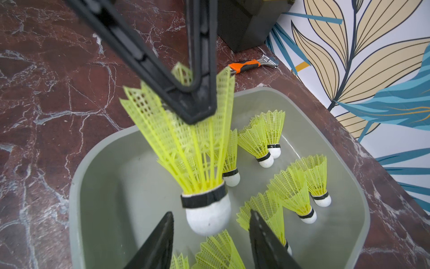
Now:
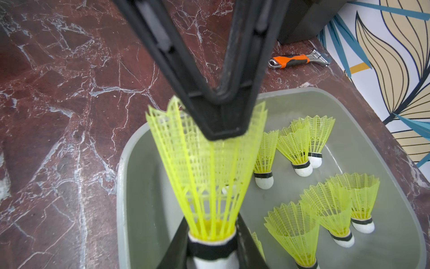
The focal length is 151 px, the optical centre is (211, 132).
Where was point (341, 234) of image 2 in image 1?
[305, 212]
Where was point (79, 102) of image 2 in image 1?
[21, 133]
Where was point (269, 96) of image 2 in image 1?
hidden
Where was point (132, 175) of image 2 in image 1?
[87, 200]
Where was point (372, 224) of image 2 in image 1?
[329, 197]
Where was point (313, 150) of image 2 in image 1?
[272, 141]
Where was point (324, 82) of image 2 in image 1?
[275, 81]
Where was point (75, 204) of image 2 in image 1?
[23, 249]
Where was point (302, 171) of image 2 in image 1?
[264, 162]
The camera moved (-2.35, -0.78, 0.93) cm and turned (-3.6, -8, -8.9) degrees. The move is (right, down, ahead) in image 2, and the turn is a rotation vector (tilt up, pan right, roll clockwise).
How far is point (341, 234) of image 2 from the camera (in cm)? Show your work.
Same point in image 1: (305, 212)
Lens distortion: small, but non-square pixels can throw off triangulation
Depth by eye ~ 21.0 cm
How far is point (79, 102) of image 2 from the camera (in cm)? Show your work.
Same point in image 1: (21, 133)
Lens distortion: small
Corrected for the turn = (21, 133) rotated by (3.6, 8, 8.9) degrees = (69, 100)
Disparity in x = 69 - 79 = -10 px
Pixels from centre = 69 - 211 = -142 px
Depth = (focal length * move right - pixels from centre * move ahead) / disparity = (151 * (-2.35) - (-142) * 0.93) / (-10) = (-354.85 - (-132.06)) / (-10) = -222.79 / (-10) = 22.3 cm
